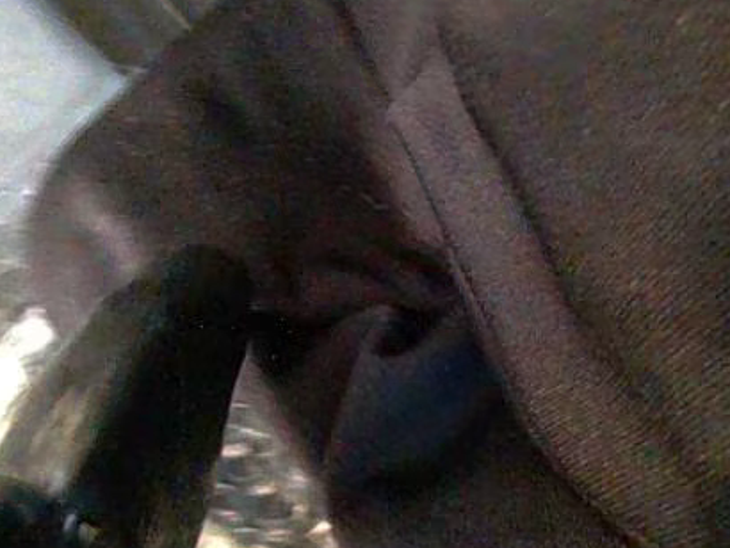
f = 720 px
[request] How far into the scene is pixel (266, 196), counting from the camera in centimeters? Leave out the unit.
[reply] 10.4
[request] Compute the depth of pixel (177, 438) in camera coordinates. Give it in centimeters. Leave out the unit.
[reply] 7.2
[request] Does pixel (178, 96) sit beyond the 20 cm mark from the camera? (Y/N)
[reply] N
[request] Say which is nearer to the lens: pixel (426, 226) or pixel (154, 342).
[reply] pixel (154, 342)
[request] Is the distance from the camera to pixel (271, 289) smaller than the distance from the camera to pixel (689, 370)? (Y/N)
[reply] N
